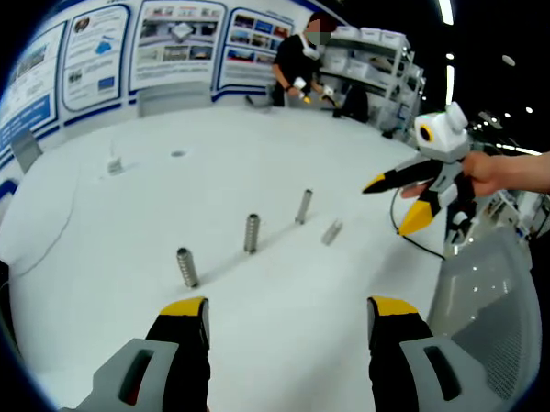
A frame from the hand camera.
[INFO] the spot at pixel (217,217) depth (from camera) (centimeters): 28.5
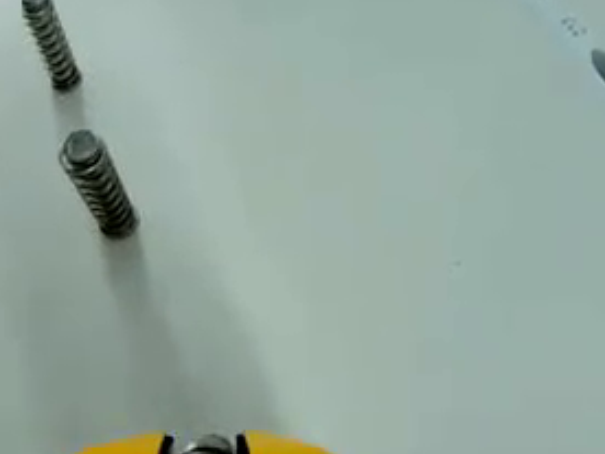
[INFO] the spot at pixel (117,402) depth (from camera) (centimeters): 14.8
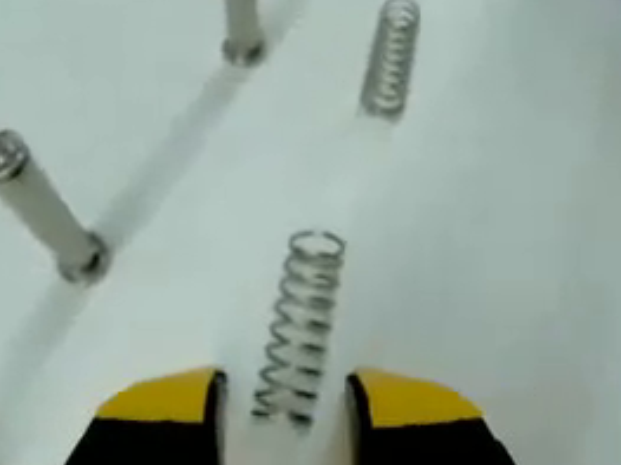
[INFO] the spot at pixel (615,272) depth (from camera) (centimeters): 14.7
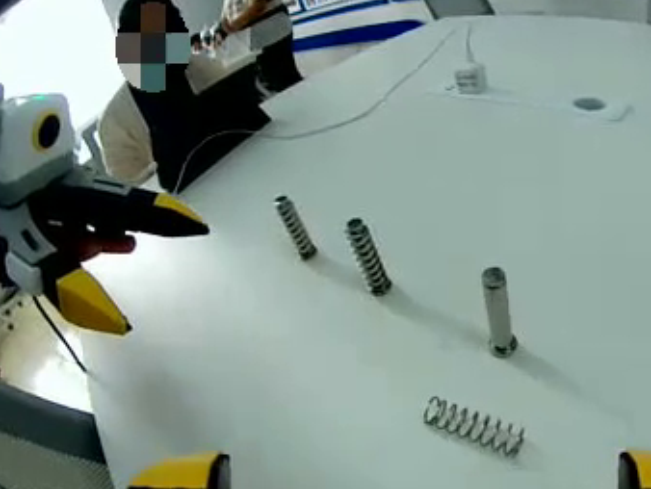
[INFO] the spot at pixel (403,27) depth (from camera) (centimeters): 265.7
